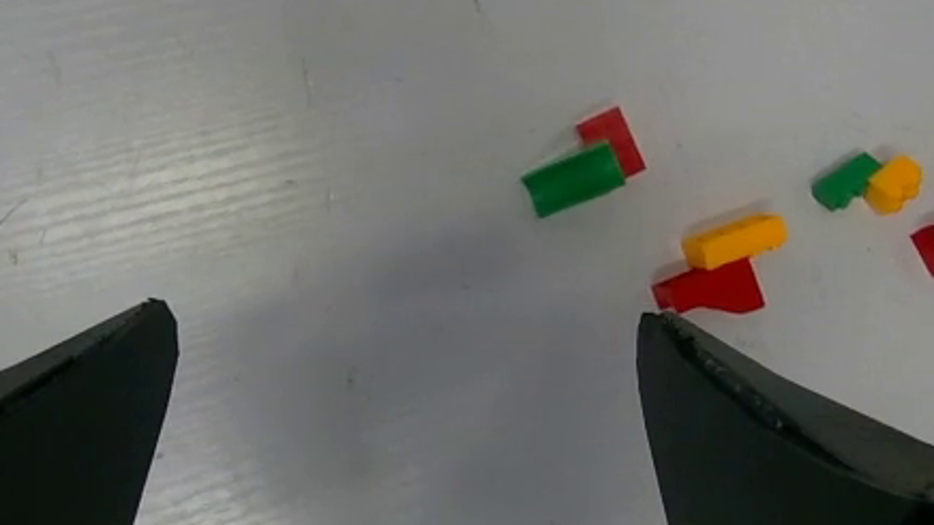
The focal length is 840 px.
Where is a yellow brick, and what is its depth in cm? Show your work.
Location: (761, 232)
Edge pixels: (685, 257), (785, 225)
Size in the image = sqrt((785 - 685)^2 + (257 - 225)^2) = 105 px
Actual size: about 3.6 cm
Distance = focal length * actual size / size in the image = 840 * 3.6 / 105 = 28.8 cm
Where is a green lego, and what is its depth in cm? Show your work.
Location: (840, 187)
Edge pixels: (819, 201), (877, 162)
Size in the image = sqrt((877 - 819)^2 + (201 - 162)^2) = 70 px
Actual size: about 2.7 cm
Distance = focal length * actual size / size in the image = 840 * 2.7 / 70 = 32.4 cm
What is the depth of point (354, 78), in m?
0.286
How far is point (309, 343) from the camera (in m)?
0.283
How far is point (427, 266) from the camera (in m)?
0.289
